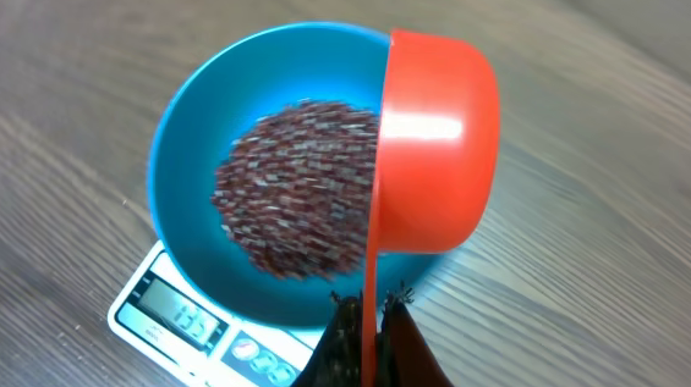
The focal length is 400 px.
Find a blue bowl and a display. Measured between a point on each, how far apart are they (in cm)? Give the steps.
Blue bowl: pixel (316, 60), depth ≈ 24.7 cm
Display: pixel (163, 302), depth ≈ 25.9 cm
Difference across the image ≈ 18.6 cm
Depth difference = 25.9 − 24.7 = 1.2 cm
Total distance = √(difference across the image² + depth difference²) = √(18.6² + 1.2²) = 18.6 cm
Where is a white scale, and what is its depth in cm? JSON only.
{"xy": [229, 355], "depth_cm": 25.5}
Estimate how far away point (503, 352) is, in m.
0.29
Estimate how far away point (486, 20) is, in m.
0.36
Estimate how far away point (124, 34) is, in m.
0.32
